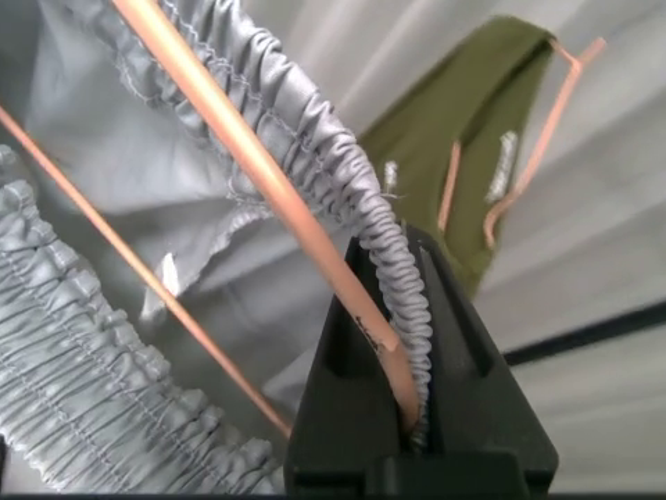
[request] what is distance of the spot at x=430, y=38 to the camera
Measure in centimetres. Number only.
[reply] 100.9
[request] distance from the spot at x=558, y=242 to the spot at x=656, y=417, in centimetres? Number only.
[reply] 48.4
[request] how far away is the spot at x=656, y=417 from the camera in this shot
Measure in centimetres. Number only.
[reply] 100.7
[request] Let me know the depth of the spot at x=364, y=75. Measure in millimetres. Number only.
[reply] 1168
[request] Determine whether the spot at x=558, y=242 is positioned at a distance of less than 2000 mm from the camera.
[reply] yes
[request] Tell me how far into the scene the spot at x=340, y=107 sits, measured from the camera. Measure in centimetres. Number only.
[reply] 124.6
